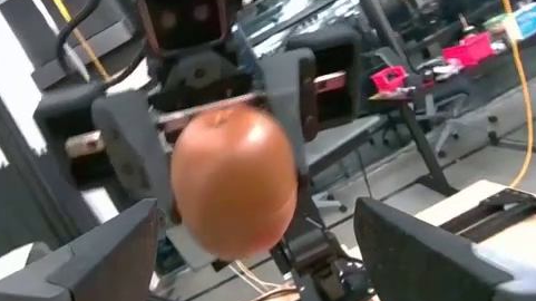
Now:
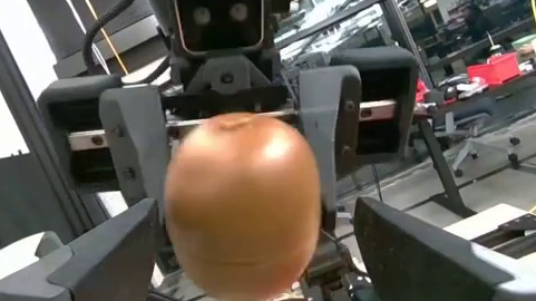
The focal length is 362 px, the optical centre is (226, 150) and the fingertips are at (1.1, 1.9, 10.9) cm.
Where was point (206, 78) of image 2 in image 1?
[181, 75]
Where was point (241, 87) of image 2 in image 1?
[212, 79]
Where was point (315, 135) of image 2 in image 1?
[283, 113]
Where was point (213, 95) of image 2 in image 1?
[189, 89]
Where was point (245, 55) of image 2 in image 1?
[213, 50]
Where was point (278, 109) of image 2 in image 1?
[246, 93]
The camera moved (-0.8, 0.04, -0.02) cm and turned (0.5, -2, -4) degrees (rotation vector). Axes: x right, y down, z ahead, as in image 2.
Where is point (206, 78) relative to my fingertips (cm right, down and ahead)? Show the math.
Same point in image 1: (181, 75)
Lens distortion: small
Without the rotation = (181, 75) rotated by (-0.5, 2, 4) degrees = (199, 76)
Disparity in x = 199 - 206 = -7 px, too small to triangulate
Depth by eye: about 17.3 cm
Right of the camera = (x - centre x) * depth / focal length = (206 - 226) * 17.3 / 362 = -1.0 cm
Down from the camera = (y - centre y) * depth / focal length = (78 - 150) * 17.3 / 362 = -3.4 cm
Offset = (right, down, depth) - fingertips = (-1.0, -3.4, 17.3) - (1.1, 1.9, 10.9) = (-2.1, -5.3, 6.4) cm
Between the fingers? no
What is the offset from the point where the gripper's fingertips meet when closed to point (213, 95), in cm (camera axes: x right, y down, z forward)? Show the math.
Same point in image 1: (189, 89)
Lens distortion: small
Without the rotation = (189, 89) rotated by (-0.5, 2, 4) degrees = (206, 90)
Disparity in x = 206 - 213 = -7 px, too small to triangulate
Depth by eye: about 17.4 cm
Right of the camera = (x - centre x) * depth / focal length = (213 - 226) * 17.4 / 362 = -0.6 cm
Down from the camera = (y - centre y) * depth / focal length = (95 - 150) * 17.4 / 362 = -2.6 cm
Offset = (right, down, depth) - fingertips = (-0.6, -2.6, 17.4) - (1.1, 1.9, 10.9) = (-1.7, -4.5, 6.5) cm
Between the fingers? no
